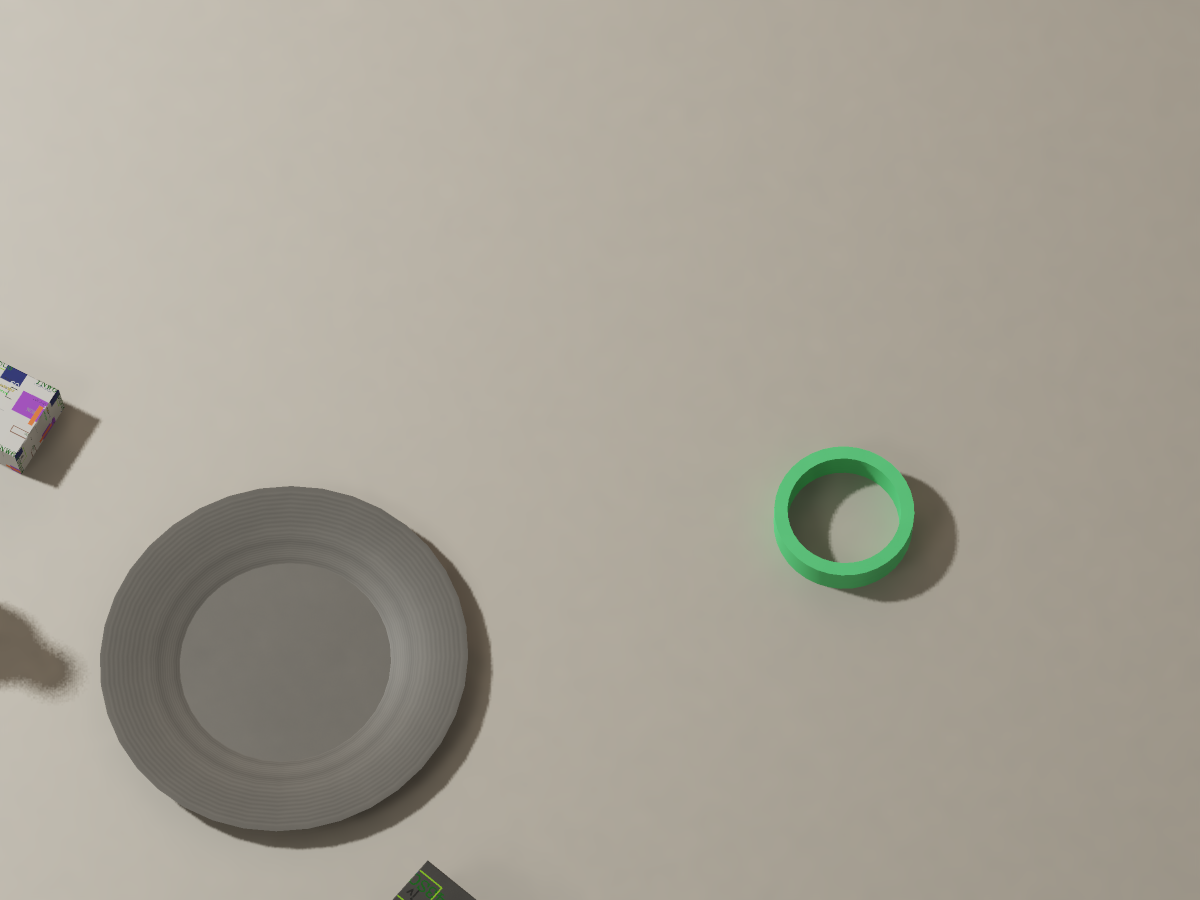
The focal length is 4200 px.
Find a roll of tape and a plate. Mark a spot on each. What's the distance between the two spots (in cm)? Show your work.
Roll of tape: at (851, 465), depth: about 283.9 cm
Plate: at (283, 658), depth: about 280.1 cm
Difference in the image plane: about 40.2 cm
Depth difference = 283.9 - 280.1 = 3.8 cm
Distance = sqrt(difference in the image plane^2 + depth difference^2) = sqrt(40.2^2 + 3.8^2) = 40.4 cm
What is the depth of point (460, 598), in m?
2.82
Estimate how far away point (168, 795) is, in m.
2.75
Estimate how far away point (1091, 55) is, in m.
2.98
